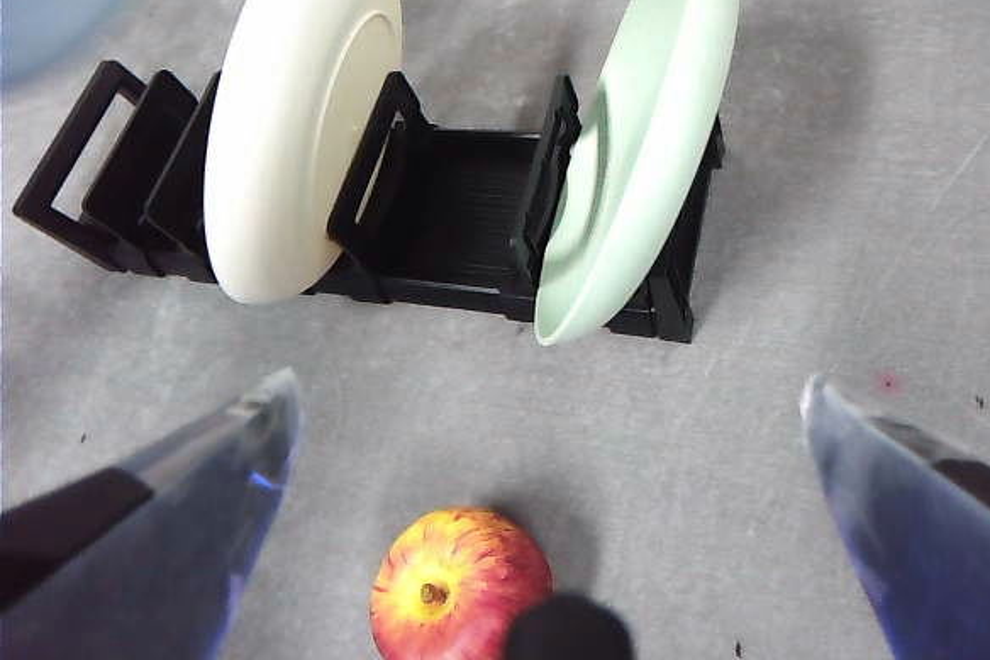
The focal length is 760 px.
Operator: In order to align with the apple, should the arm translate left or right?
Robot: Left.
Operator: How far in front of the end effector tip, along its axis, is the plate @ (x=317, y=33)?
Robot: 21.0 cm.
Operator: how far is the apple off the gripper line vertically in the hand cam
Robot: 15.7 cm down.
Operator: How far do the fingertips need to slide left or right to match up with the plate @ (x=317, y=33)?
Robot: 9.7 cm to the left.
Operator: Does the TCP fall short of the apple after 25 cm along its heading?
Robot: No.
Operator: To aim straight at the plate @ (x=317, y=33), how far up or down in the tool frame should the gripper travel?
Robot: 4.2 cm up.
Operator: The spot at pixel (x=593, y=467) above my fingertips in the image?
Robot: No.
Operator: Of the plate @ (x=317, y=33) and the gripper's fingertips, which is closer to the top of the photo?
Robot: The plate @ (x=317, y=33).
